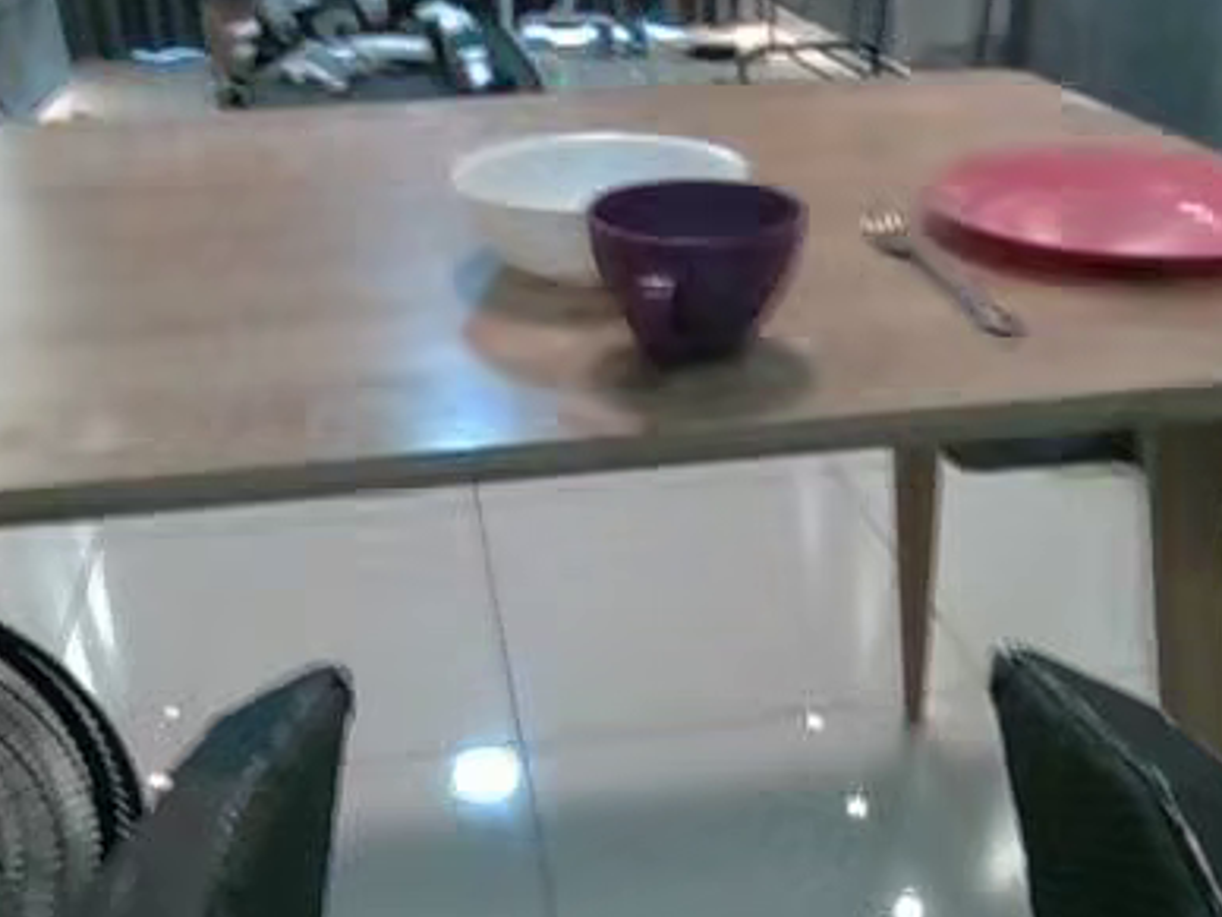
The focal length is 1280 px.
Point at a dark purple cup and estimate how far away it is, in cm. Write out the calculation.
Location: (666, 269)
Endpoints: (610, 283), (797, 252)
Span in pixels = √((797 - 610)² + (283 - 252)²) = 190 px
Physical span ≈ 7.4 cm
Distance from the camera = focal length × physical span / span in pixels = 1280 × 7.4 / 190 = 49.9 cm
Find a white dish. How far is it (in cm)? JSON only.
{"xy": [596, 162], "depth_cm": 68.9}
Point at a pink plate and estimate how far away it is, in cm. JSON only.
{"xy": [1078, 206], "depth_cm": 71.9}
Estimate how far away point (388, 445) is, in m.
0.493
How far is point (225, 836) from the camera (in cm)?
8.1
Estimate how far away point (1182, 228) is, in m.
0.682
